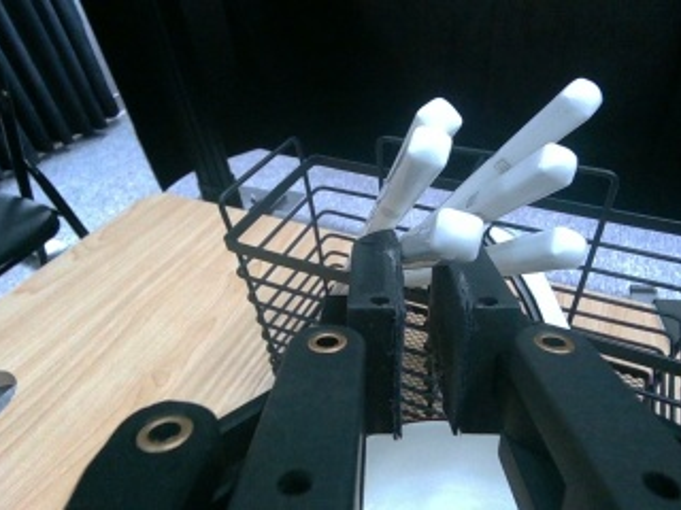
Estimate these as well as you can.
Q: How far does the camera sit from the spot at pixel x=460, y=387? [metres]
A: 0.080 m or so.
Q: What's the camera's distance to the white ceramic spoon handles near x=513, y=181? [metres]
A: About 0.079 m.
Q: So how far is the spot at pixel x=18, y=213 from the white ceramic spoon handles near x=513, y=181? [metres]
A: 1.018 m
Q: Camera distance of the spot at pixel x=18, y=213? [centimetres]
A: About 88.3 cm from the camera.
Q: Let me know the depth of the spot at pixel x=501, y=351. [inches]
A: Looks like 3.0 in.
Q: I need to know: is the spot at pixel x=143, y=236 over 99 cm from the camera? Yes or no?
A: no
